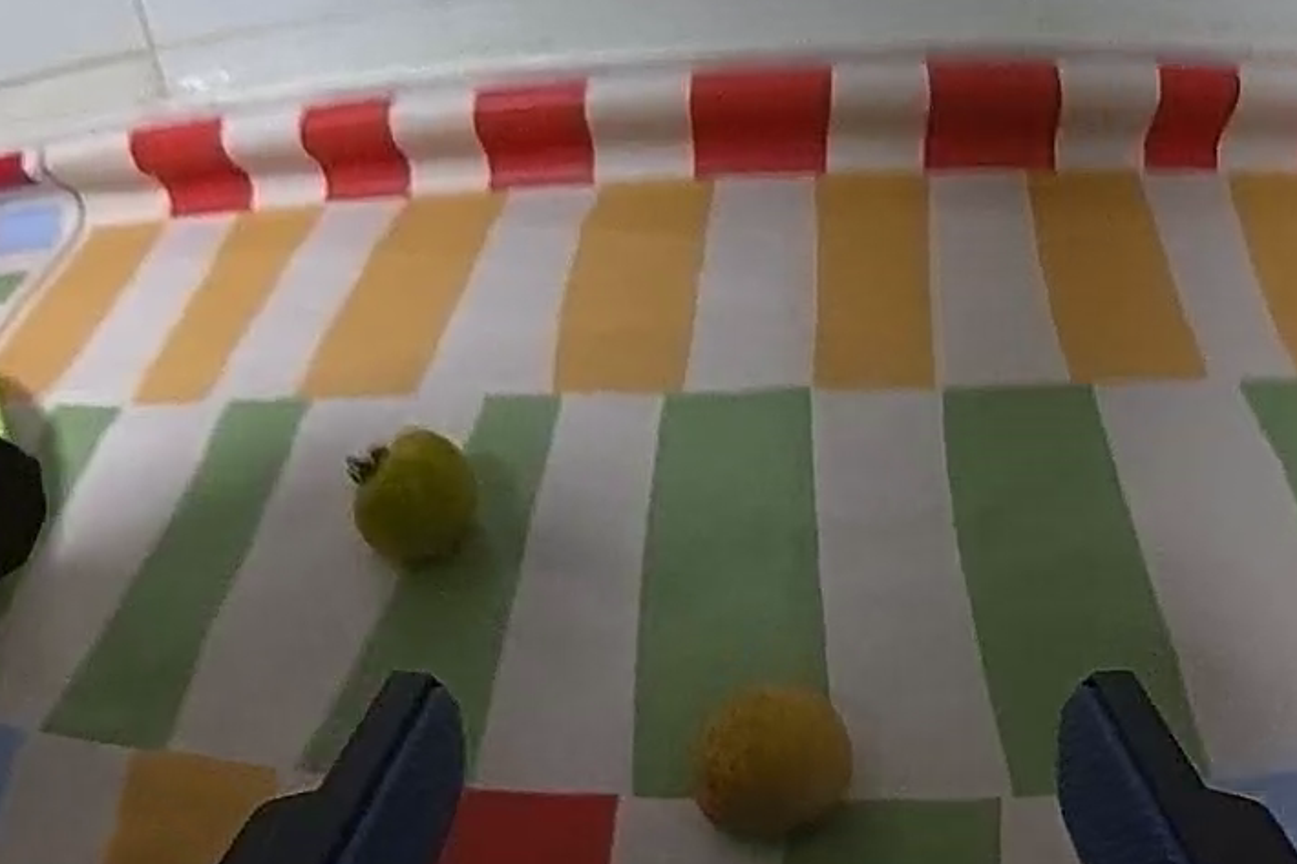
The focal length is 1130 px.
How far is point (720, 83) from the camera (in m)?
0.34
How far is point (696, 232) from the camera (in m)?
0.34
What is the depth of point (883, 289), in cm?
31.4
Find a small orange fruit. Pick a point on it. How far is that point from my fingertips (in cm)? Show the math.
Where the fingertips would meet: pixel (768, 693), depth ~ 12.9 cm
Small orange fruit: pixel (773, 757), depth ~ 18.0 cm
Forward = object depth - fingertip depth = 18.0 - 12.9 = 5.1 cm
Right of the fingertips ~ 0.1 cm
Down from the fingertips ~ 2.5 cm
Distance = sqrt(forward**2 + right**2 + down**2) = sqrt(5.1**2 + 0.1**2 + 2.5**2) = 5.7 cm
